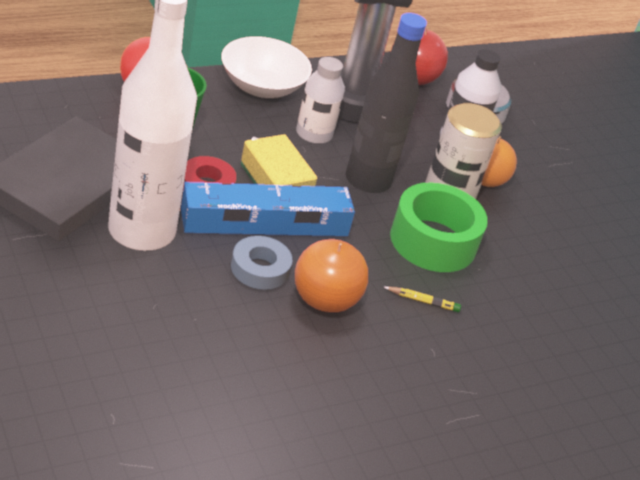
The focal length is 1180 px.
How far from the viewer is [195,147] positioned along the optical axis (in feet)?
4.783

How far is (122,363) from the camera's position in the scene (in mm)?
1176

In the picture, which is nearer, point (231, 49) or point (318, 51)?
point (231, 49)

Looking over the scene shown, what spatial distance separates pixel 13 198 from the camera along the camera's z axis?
129.1 cm

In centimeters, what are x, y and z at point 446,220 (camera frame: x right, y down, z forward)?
(15.4, -2.4, 143.5)

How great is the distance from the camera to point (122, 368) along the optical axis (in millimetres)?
1171

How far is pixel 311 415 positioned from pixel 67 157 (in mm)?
430

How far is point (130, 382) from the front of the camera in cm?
116.0

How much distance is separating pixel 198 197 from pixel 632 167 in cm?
63.5

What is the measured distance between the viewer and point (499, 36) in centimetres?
305.7

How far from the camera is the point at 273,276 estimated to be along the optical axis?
1.285 meters

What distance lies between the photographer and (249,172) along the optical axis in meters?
1.432

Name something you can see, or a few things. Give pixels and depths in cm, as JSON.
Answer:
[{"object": "box", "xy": [266, 209], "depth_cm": 133.6}, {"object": "sponge", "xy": [276, 163], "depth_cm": 140.4}]

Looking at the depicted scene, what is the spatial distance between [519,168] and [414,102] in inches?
9.54

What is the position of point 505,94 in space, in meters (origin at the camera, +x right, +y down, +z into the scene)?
(0.255, -0.200, 1.623)

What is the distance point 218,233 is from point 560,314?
405 mm

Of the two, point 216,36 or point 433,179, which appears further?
point 216,36

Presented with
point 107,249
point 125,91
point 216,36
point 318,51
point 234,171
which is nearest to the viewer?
point 125,91
